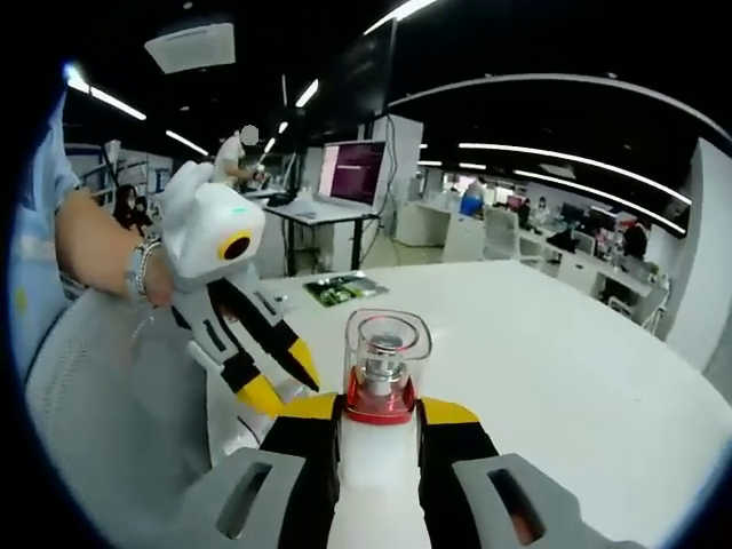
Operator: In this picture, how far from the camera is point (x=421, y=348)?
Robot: 10.2 centimetres
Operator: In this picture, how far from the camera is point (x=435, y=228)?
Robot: 360.5 centimetres
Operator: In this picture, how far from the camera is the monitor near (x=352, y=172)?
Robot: 77.4 centimetres
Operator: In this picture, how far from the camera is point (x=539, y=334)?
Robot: 43.4 centimetres
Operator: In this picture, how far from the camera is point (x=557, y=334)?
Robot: 43.9 centimetres
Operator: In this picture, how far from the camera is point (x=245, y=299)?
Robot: 18.1 centimetres
